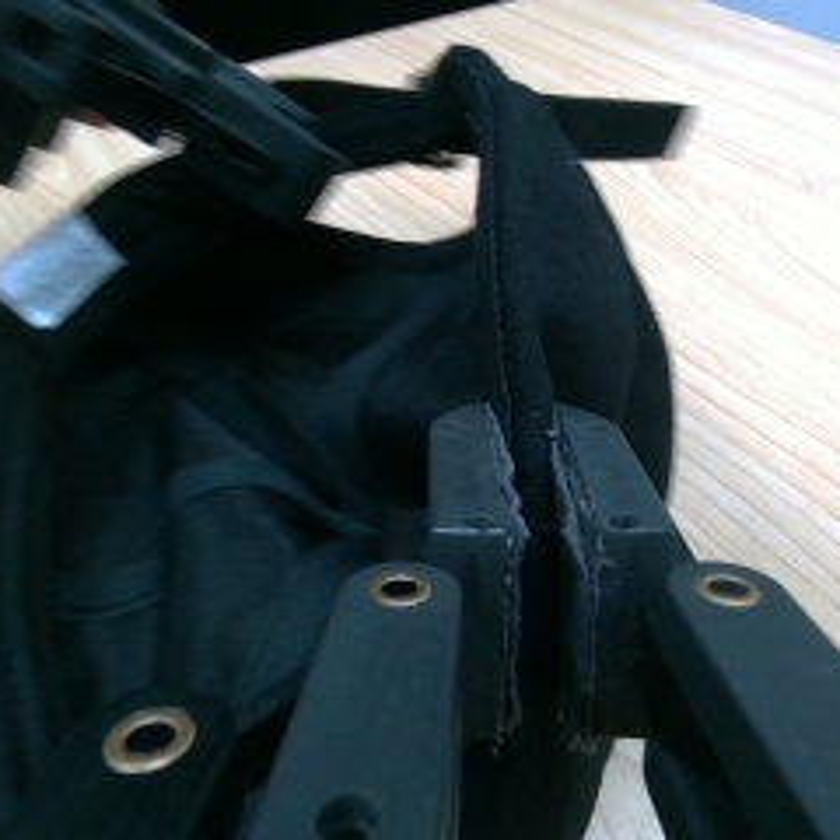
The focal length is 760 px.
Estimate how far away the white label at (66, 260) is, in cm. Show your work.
Actual span: about 3.1 cm
Edges: (15, 309), (97, 233)
Span in pixels = sqrt((97 - 15)^2 + (309 - 233)^2) = 112 px
Depth = focal length * actual span / span in pixels = 760 * 3.1 / 112 = 21.0 cm
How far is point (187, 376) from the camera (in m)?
0.23
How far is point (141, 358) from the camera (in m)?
0.23
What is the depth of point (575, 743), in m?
0.09
